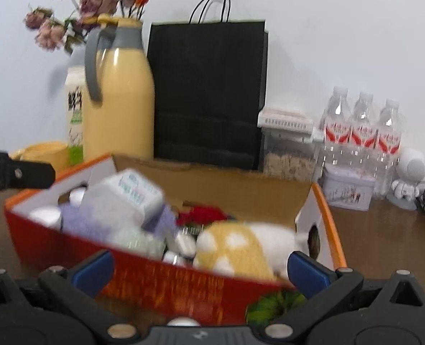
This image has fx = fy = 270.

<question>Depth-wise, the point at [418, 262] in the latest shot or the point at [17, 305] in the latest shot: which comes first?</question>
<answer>the point at [17, 305] in the latest shot</answer>
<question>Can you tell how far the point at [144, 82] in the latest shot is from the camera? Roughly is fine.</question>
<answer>17 inches</answer>
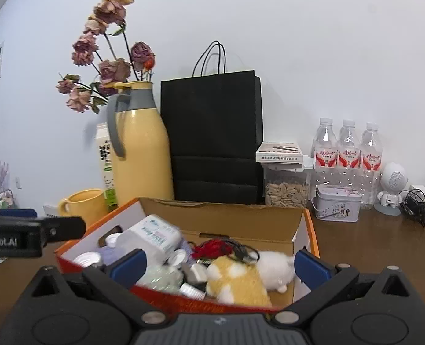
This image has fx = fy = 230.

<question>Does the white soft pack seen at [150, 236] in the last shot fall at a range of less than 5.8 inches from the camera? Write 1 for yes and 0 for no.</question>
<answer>0</answer>
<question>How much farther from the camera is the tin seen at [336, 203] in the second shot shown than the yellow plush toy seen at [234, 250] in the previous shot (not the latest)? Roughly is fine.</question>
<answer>9 inches</answer>
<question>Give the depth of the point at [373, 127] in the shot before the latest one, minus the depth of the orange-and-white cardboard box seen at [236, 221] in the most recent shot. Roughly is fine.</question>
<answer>4 inches</answer>
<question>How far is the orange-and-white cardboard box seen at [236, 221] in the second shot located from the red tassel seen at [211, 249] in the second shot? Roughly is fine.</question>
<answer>5 inches</answer>
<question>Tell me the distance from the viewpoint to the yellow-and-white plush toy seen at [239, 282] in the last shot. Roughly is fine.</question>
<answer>9 inches</answer>
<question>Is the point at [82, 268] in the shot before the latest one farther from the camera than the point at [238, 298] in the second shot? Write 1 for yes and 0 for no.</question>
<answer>0</answer>
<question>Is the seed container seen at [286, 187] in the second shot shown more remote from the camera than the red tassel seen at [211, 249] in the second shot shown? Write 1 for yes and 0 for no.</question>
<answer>1</answer>
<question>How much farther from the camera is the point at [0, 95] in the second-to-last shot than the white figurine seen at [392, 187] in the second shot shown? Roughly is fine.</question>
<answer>15 inches</answer>
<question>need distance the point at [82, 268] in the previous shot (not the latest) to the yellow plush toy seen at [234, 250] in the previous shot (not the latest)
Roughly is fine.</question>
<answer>6 inches</answer>
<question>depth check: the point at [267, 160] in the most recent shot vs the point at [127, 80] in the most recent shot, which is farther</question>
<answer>the point at [127, 80] in the most recent shot</answer>
